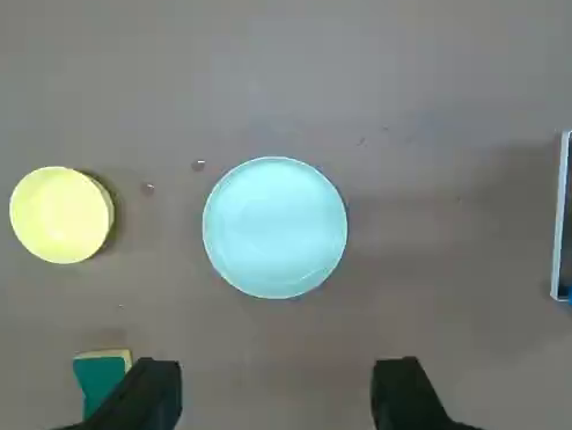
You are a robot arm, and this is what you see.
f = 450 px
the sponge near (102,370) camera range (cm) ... 59.3
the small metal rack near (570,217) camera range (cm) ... 58.3
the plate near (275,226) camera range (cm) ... 58.4
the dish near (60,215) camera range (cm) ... 57.3
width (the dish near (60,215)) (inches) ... 4.8
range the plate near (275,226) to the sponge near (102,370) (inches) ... 11.8
